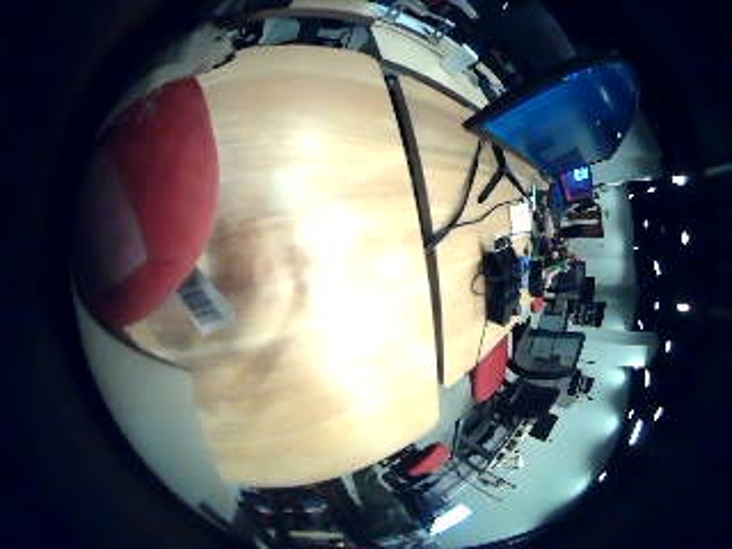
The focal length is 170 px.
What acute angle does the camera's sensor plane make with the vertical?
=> 67°
